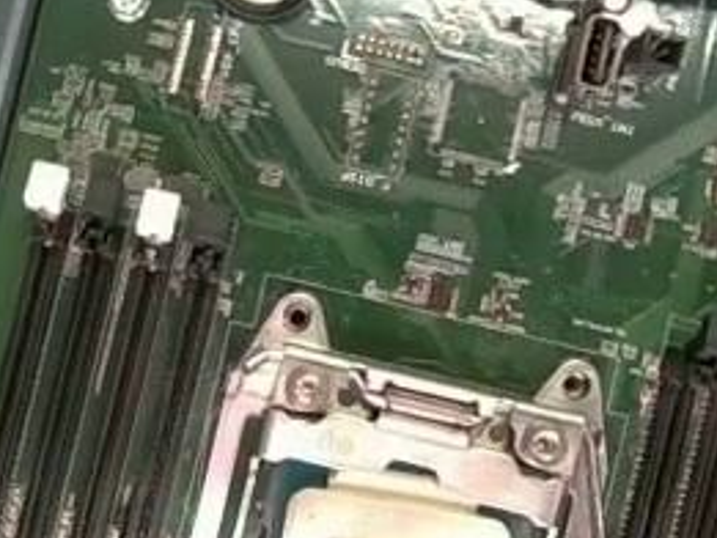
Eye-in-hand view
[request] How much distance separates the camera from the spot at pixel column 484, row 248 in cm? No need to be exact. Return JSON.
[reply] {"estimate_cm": 21}
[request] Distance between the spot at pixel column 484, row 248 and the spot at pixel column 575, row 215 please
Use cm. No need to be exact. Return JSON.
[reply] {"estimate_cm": 2}
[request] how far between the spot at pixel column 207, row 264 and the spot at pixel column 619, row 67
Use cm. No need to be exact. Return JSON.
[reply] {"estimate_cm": 9}
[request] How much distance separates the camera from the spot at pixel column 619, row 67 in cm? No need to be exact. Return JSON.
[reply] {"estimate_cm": 21}
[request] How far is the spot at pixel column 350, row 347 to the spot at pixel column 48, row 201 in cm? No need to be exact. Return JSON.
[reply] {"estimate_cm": 6}
